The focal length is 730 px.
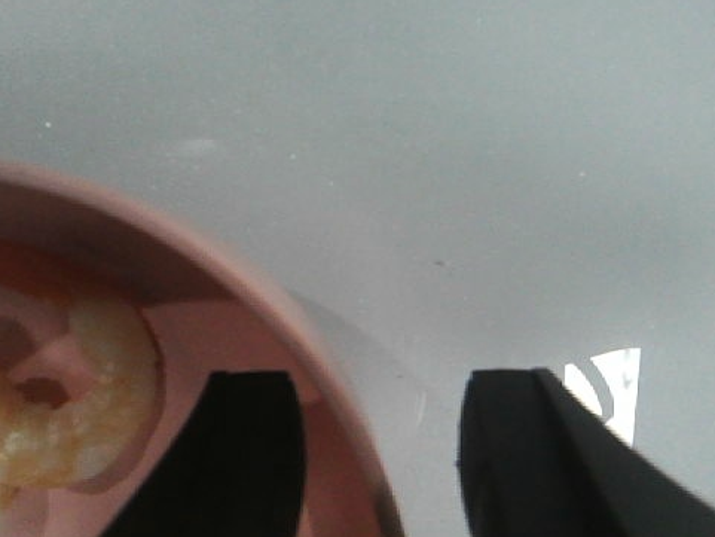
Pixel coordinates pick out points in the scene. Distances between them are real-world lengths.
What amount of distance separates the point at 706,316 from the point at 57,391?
0.140 meters

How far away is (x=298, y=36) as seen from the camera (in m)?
0.157

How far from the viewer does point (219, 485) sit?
0.086m

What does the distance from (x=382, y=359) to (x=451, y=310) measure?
0.019 meters

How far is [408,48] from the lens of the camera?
0.156 m

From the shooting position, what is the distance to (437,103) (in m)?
0.157

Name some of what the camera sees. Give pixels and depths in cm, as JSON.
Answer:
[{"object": "shrimp", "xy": [58, 411], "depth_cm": 15.7}, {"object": "pink bowl", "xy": [333, 384], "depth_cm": 16.5}]

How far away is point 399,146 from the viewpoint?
15.9cm

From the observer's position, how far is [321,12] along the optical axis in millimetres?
156

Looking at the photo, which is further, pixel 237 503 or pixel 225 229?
pixel 225 229

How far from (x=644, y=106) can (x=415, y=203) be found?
0.172ft

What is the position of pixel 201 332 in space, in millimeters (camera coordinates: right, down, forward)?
(-34, 14, 160)

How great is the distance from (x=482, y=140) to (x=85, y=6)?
0.092 meters

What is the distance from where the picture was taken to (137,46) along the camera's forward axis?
0.161 m

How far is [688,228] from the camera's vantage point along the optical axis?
0.514ft

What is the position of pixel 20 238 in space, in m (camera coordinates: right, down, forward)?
(-0.066, -0.006, 0.144)
